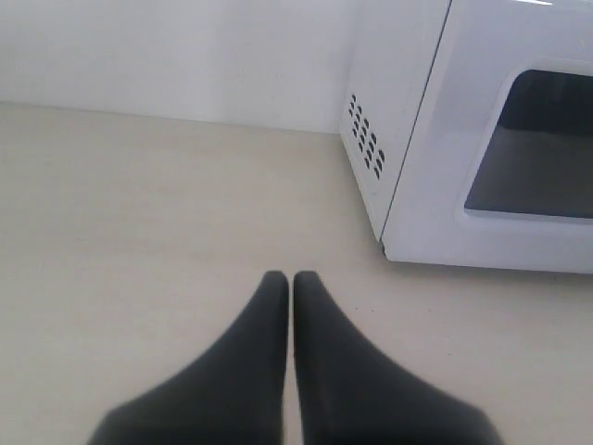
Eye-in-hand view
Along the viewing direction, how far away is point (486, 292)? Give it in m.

0.393 m

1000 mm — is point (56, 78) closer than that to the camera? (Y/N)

Y

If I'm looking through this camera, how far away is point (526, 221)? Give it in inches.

16.1 in

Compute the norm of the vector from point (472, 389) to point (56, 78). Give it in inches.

22.3 in

